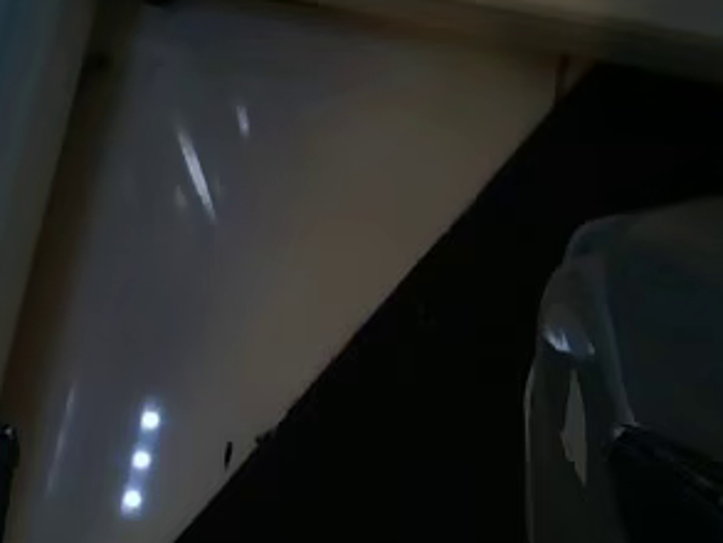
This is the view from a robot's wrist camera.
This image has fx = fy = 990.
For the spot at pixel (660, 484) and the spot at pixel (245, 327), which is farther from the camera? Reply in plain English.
Of the spot at pixel (660, 484) and the spot at pixel (245, 327), the more remote from the camera is the spot at pixel (245, 327).

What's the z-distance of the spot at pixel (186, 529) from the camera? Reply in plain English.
The spot at pixel (186, 529) is at a depth of 17.9 inches.

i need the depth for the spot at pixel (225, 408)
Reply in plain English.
The spot at pixel (225, 408) appears at a camera distance of 18.8 inches.

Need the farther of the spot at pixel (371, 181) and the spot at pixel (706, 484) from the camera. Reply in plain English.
Checking the spot at pixel (371, 181) against the spot at pixel (706, 484), the farther from the camera turns out to be the spot at pixel (371, 181).

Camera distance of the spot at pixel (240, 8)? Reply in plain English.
Measured from the camera, the spot at pixel (240, 8) is 21.1 inches away.

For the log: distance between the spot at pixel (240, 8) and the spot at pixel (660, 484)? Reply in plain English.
As the crow flies, the spot at pixel (240, 8) to the spot at pixel (660, 484) is 18.5 inches.

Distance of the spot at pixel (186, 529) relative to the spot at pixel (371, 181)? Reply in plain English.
The 3D distance between the spot at pixel (371, 181) and the spot at pixel (186, 529) comes to 7.9 inches.

